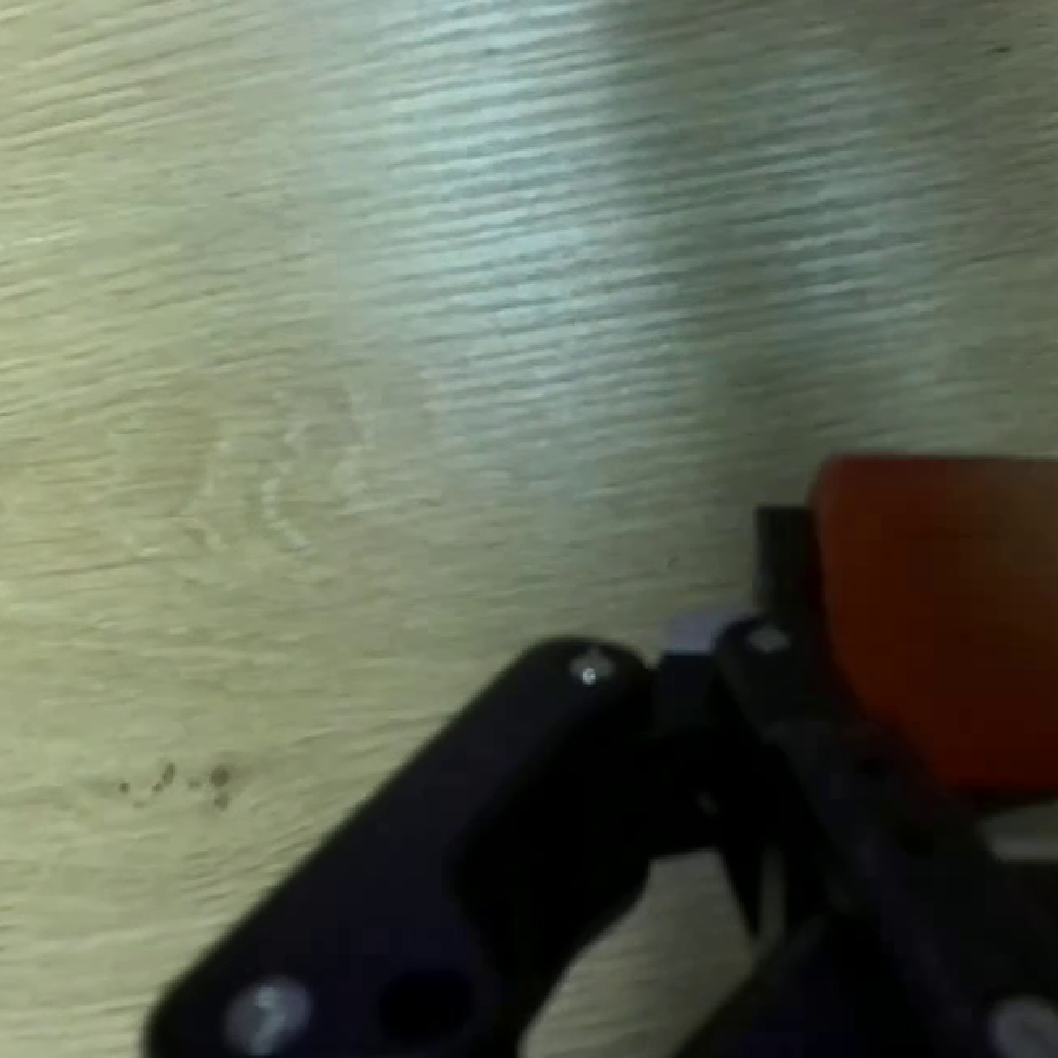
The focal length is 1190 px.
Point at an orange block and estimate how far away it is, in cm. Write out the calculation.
Location: (990, 619)
Edges: (976, 457), (992, 802)
Apparent size = √((992 - 976)² + (802 - 457)²) = 345 px
Real size ≈ 4.2 cm
Depth = focal length × real size / apparent size = 1190 × 4.2 / 345 = 14.5 cm
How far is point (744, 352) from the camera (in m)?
0.249
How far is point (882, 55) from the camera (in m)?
0.258
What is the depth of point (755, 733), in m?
0.110
